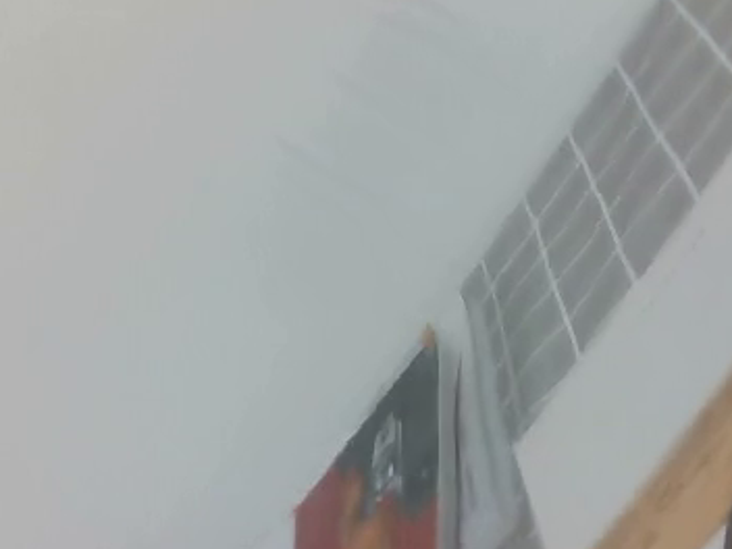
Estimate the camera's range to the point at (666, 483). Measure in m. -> Maybe 0.485 m.
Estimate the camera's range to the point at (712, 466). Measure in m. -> Maybe 0.461 m.
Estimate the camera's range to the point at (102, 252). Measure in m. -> Maybe 0.807 m.
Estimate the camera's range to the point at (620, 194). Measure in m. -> Maybe 0.697 m.
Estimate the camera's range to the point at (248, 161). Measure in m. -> Maybe 0.796 m.
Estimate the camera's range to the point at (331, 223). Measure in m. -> Maybe 0.819 m.
